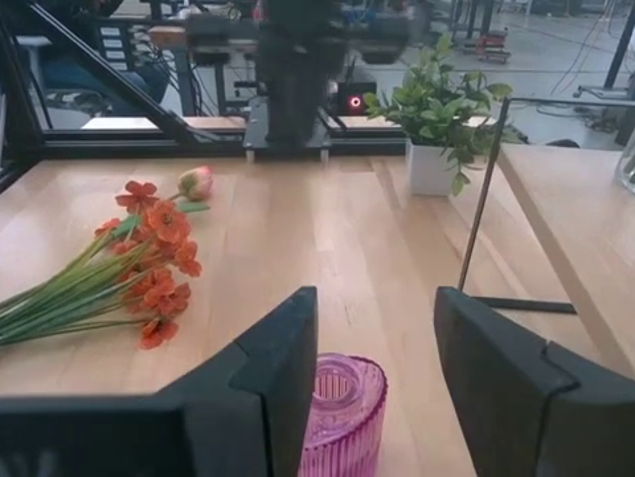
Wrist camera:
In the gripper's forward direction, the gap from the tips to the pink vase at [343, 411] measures 66mm.
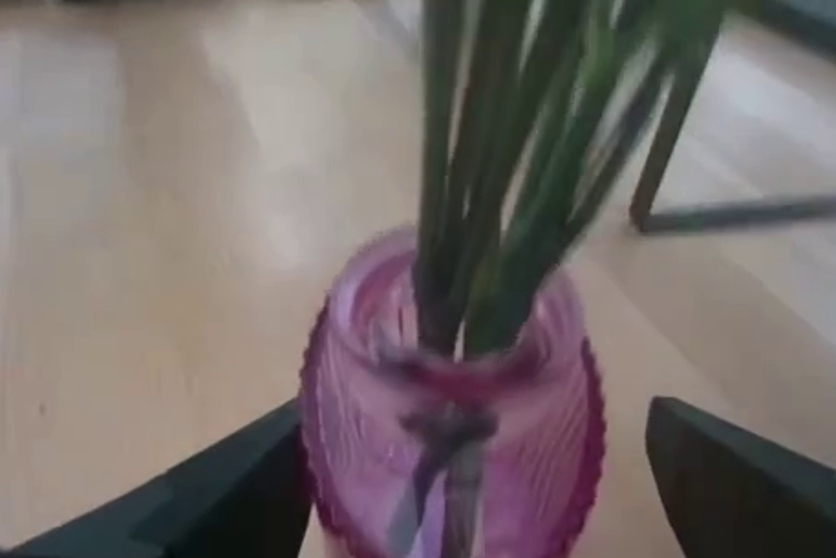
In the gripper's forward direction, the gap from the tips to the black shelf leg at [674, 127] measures 116mm.
